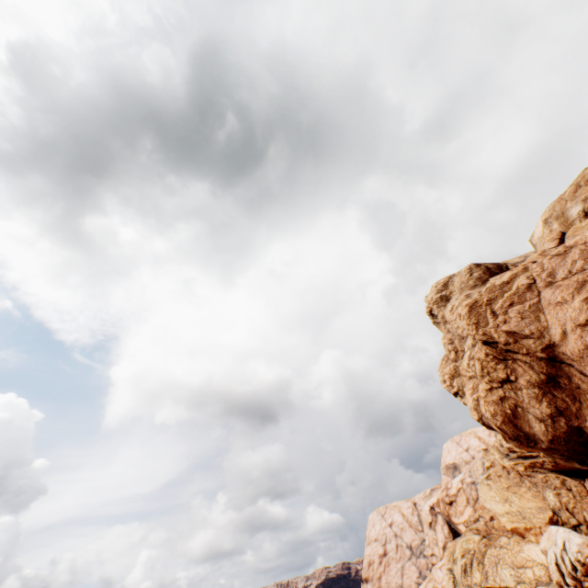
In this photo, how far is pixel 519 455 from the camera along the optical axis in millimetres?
53750

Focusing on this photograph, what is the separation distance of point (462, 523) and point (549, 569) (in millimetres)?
25648

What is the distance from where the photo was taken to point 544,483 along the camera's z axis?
5156 centimetres

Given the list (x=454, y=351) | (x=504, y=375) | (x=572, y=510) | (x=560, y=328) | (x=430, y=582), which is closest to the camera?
(x=560, y=328)

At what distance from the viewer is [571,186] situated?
27.2 m

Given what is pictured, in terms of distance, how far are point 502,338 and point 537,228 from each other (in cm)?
1709

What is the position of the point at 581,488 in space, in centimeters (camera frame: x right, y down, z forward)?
(4599, 3113, 4709)

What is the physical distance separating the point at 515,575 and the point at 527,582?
2.26 m

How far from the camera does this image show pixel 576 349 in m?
17.1

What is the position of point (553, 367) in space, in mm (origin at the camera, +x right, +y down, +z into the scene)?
(16442, 4627, 18625)

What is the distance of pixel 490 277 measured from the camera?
32.6 meters

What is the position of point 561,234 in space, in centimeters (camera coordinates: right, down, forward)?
(2482, -549, 2725)

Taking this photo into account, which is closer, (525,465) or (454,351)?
(454,351)

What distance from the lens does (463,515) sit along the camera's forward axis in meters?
77.6

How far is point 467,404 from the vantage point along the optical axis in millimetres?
24812

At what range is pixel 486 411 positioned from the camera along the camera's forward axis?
2219 cm

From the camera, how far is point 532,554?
54.9 metres

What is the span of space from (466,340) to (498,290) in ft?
20.1

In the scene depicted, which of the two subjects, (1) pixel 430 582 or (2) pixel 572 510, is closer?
(2) pixel 572 510

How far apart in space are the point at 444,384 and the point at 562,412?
10384 mm

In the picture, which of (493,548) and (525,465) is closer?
(525,465)

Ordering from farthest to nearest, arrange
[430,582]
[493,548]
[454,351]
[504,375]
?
[430,582], [493,548], [454,351], [504,375]

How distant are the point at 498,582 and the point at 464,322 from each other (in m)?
66.3
